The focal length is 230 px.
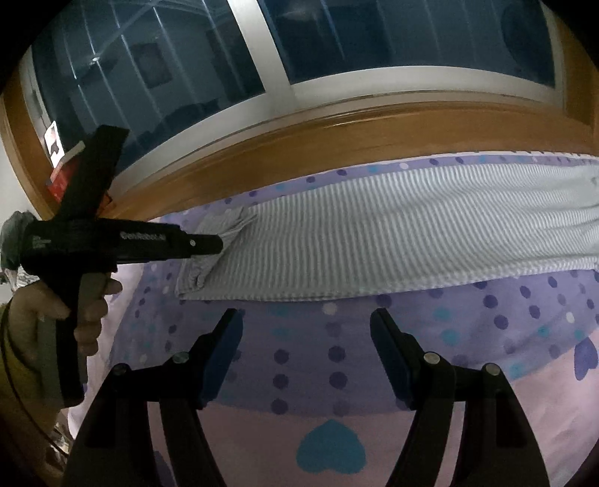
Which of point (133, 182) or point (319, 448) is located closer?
point (319, 448)

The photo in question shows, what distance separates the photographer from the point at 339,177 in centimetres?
27.5

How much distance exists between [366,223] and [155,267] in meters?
0.27

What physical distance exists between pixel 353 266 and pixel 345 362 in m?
0.08

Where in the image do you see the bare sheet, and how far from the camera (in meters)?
(337, 360), 0.139 meters

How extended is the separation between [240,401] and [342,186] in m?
0.24

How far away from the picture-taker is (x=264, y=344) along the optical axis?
0.16m

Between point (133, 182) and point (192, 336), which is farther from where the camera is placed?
point (133, 182)

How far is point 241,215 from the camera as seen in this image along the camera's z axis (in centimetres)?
28.2

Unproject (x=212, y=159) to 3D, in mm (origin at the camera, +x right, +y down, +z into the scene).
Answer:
(-132, -135, 299)

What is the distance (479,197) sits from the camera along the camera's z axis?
0.19 metres

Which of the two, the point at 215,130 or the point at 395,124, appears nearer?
the point at 395,124

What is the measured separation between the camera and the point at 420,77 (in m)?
0.28

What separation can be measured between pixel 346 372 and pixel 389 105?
311 mm

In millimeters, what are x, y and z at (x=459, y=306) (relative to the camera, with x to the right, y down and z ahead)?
(111, 39, 134)

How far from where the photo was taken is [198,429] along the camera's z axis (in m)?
0.04

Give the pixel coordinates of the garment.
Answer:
[393,232]

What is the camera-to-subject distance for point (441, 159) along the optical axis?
253 millimetres

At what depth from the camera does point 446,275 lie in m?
0.15
